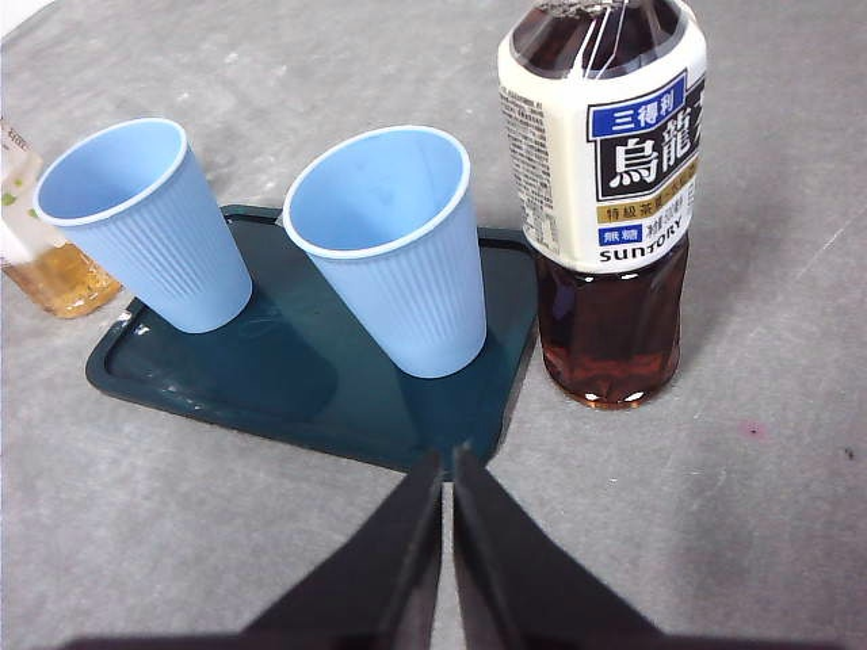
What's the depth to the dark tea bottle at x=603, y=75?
I'd say 0.167 metres.
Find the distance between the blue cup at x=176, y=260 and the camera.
Close to 0.326 metres.
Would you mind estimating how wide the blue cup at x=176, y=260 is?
Probably around 0.073 metres.
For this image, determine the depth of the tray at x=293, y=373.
About 0.342 metres from the camera.
